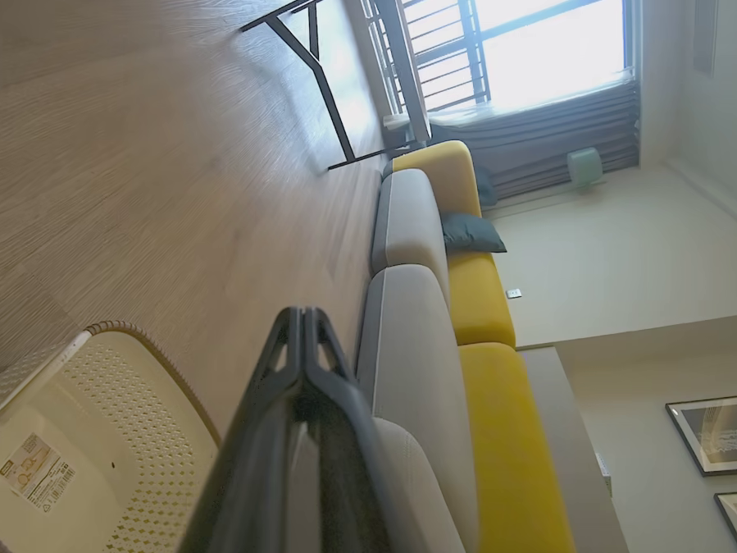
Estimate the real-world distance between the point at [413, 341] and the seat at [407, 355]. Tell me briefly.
Around 0.07 m.
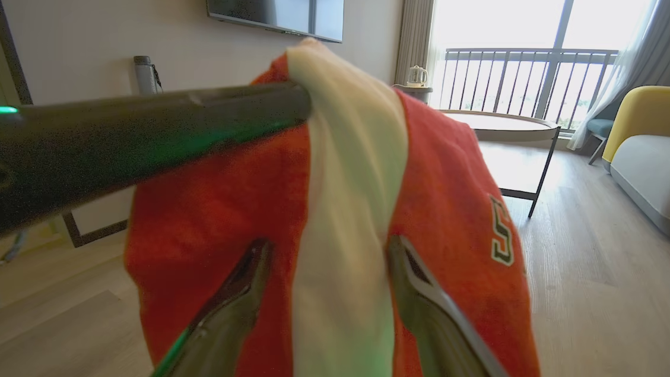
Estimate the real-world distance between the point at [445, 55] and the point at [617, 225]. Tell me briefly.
Around 2.46 m.
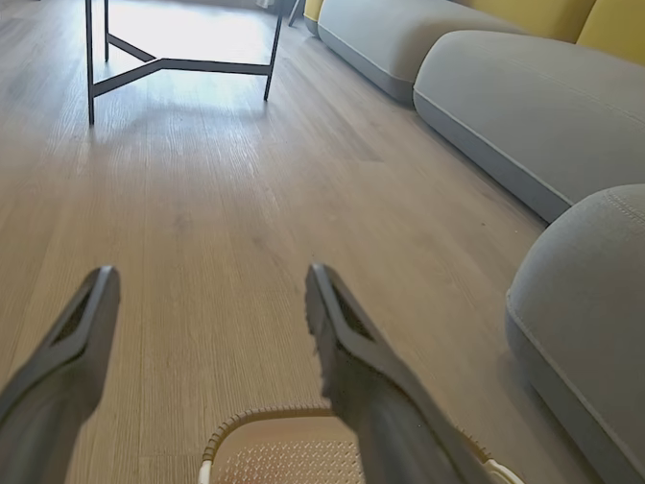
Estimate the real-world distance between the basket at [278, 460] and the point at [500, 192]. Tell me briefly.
Around 1.15 m.
